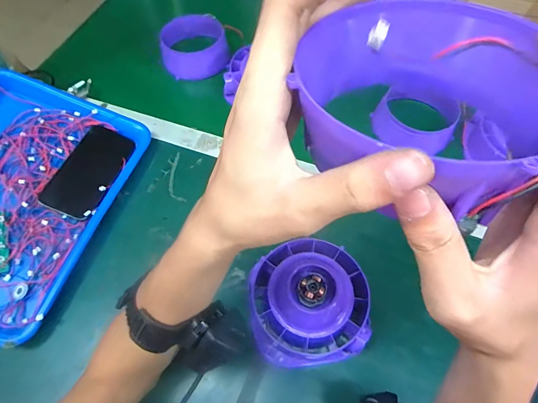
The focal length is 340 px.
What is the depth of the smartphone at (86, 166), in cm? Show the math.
Opposite edges: (118, 133), (59, 211)
True size across the view ≈ 14.1 cm
Size in the image = √((118 − 59)² + (211 − 133)²) = 98 px
Distance = focal length × true size ÷ size in the image = 340 × 14.1 ÷ 98 = 48.9 cm
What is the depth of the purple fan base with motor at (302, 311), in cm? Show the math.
Opposite edges: (309, 237), (309, 366)
True size across the view ≈ 14.8 cm
Size in the image = 366 − 237 = 129 px
Distance = focal length × true size ÷ size in the image = 340 × 14.8 ÷ 129 = 39.0 cm
